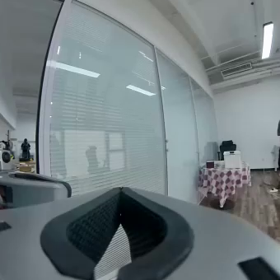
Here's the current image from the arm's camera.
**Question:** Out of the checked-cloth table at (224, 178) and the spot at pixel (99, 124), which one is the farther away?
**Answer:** The checked-cloth table at (224, 178)

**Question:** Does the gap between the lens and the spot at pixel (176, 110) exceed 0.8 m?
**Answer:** Yes

